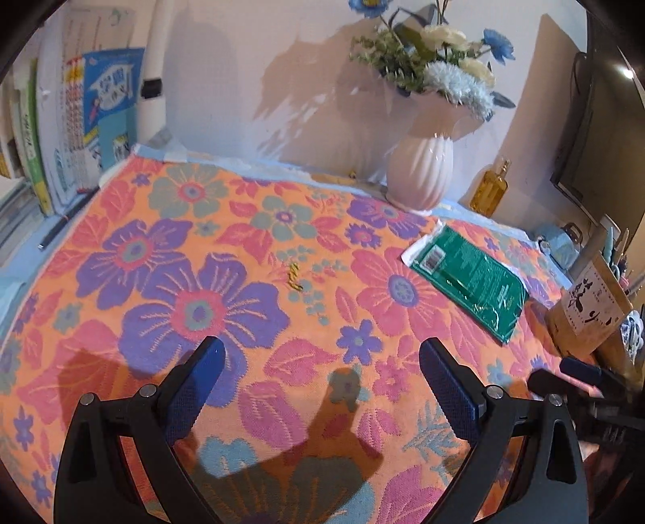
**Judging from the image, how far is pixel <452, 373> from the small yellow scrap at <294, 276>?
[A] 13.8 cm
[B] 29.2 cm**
A

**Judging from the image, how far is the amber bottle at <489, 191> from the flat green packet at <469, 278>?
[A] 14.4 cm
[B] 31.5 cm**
B

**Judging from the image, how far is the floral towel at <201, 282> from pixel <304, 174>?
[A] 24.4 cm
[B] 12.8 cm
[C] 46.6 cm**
A

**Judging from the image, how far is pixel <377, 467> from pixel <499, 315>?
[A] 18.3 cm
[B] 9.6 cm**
A

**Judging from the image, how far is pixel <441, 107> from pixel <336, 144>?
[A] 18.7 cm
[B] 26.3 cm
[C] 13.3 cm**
A

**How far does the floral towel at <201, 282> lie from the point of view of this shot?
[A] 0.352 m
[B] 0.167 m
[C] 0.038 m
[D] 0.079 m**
B

